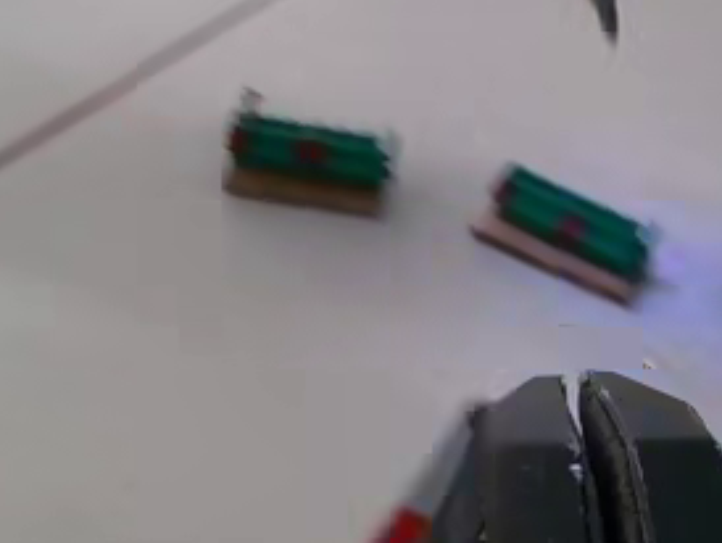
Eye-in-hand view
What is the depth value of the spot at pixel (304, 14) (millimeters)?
~405 mm
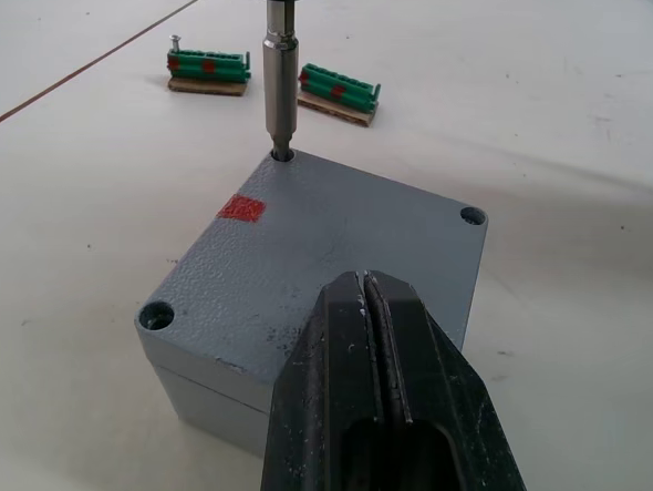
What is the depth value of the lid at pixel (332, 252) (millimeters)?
~114 mm
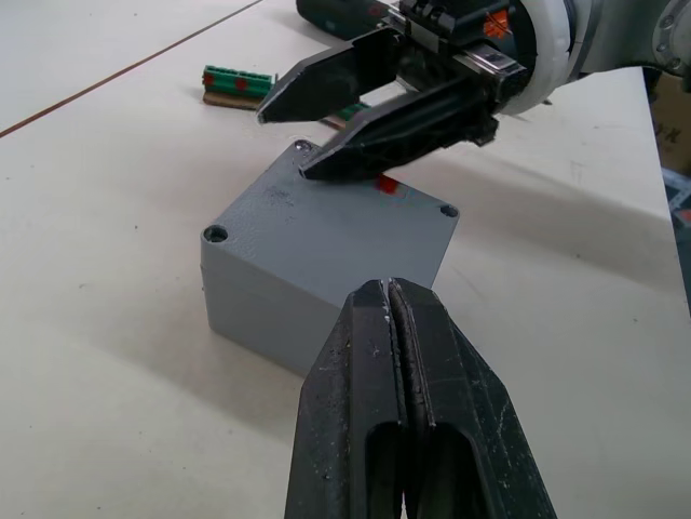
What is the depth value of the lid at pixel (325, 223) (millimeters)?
~146 mm
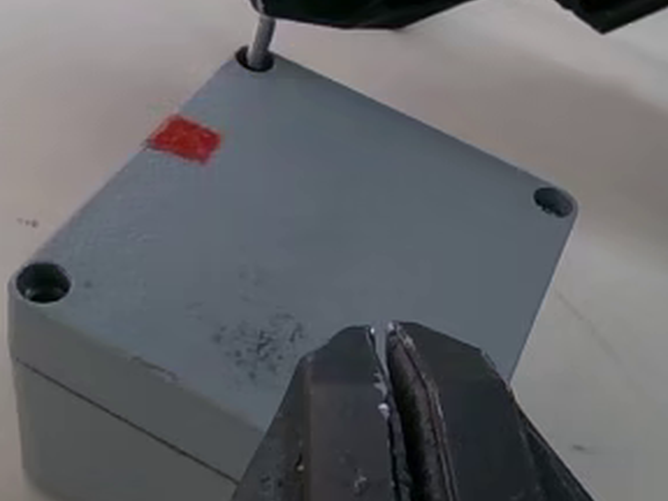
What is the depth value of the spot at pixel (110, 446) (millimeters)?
~145 mm
